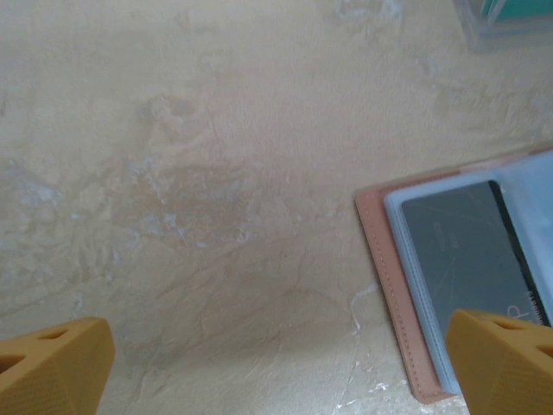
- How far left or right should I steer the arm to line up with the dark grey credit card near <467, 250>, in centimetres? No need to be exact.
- 9 centimetres to the right
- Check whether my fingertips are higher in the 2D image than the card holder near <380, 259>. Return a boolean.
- false
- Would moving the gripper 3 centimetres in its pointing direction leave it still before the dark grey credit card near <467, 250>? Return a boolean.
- true
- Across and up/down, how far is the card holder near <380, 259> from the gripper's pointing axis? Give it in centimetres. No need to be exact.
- 5 centimetres to the right, then 3 centimetres down
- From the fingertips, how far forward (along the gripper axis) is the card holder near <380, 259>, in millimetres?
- about 72 millimetres
